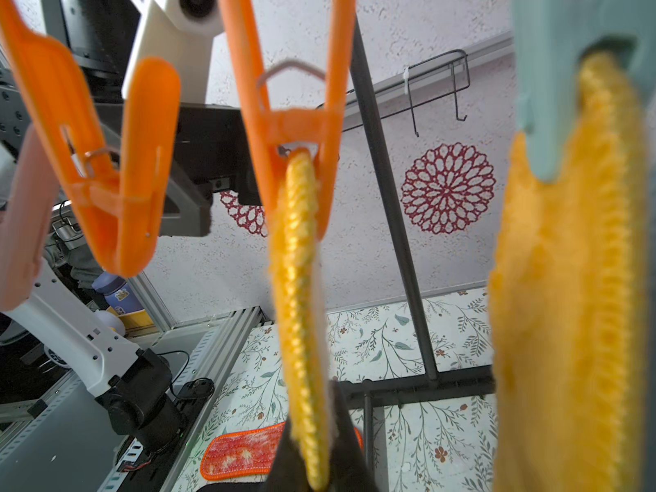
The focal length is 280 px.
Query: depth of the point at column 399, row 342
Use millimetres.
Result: The depth is 482 millimeters.
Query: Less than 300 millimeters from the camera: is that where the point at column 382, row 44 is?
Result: nope
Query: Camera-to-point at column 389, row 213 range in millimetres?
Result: 285 millimeters, roughly.
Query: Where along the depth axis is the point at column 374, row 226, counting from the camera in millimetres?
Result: Roughly 597 millimeters.
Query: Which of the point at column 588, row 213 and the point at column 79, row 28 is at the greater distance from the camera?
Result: The point at column 79, row 28, it's more distant.
